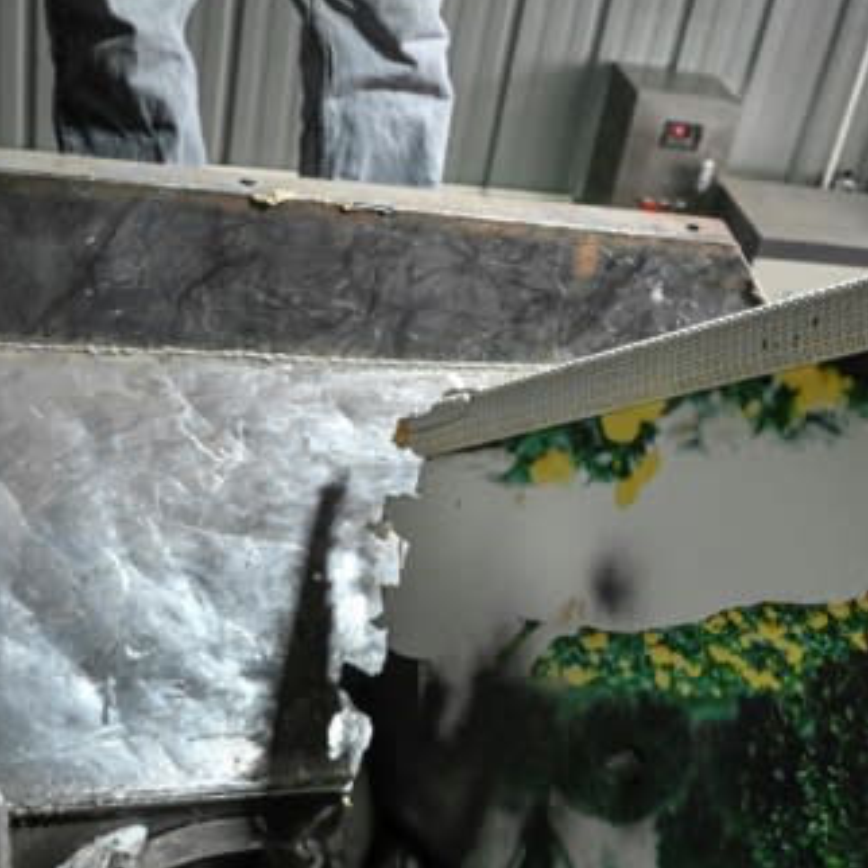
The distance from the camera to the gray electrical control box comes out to 3.5 meters.
